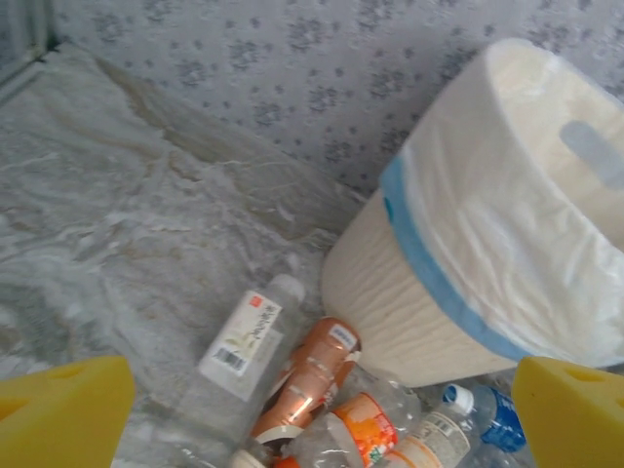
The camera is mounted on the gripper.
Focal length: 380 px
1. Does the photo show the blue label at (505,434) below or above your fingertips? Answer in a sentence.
In the photo, the blue label at (505,434) is below the fingertips.
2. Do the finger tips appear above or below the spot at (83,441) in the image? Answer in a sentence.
The finger tips appear above the spot at (83,441) in the image.
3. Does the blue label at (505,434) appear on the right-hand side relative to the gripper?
Yes.
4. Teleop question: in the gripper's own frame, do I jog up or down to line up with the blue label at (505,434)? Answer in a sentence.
For pointing at the blue label at (505,434), the required vertical shift in the end effector's frame is down.
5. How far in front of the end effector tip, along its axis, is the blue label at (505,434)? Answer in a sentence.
Only counting the approach direction, the blue label at (505,434) is forward of the fingertip plane by 0.216m.
